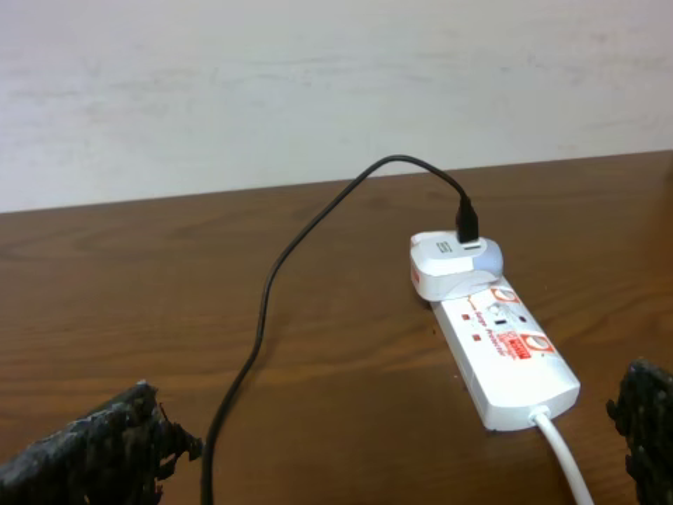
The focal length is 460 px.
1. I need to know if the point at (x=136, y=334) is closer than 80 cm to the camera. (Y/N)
Y
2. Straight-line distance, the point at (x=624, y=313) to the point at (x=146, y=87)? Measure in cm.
55.5 cm
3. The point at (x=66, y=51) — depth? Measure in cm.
52.5 cm
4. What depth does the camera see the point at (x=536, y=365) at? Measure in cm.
28.4 cm
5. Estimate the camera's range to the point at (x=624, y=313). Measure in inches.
14.0 in
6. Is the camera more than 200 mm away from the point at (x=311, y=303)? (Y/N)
Y
